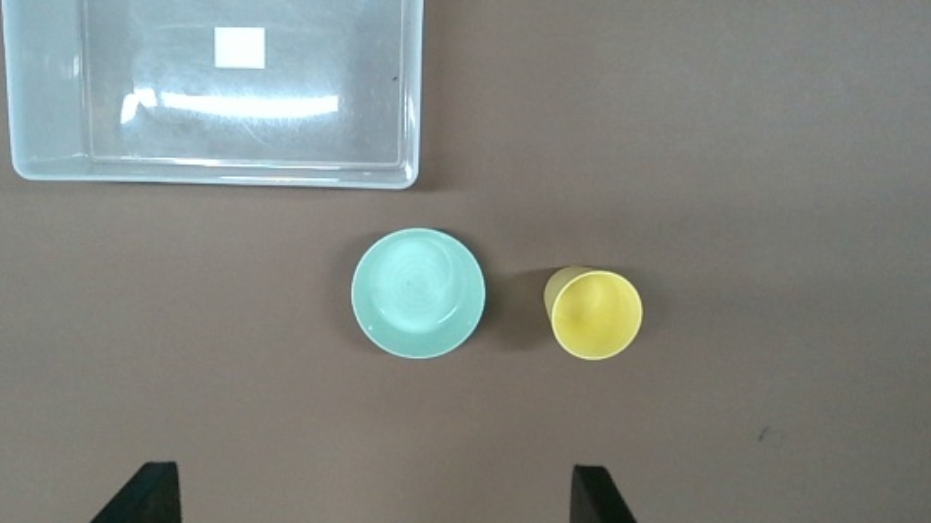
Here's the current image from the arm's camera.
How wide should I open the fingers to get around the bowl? The bowl measures 12.5 cm across.
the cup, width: In reality, the cup is 8.3 cm wide.
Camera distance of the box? Along the camera's viewing axis, the box is 53.4 cm out.
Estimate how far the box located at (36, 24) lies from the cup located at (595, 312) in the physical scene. The 3D distance between the cup and the box comes to 53.7 cm.
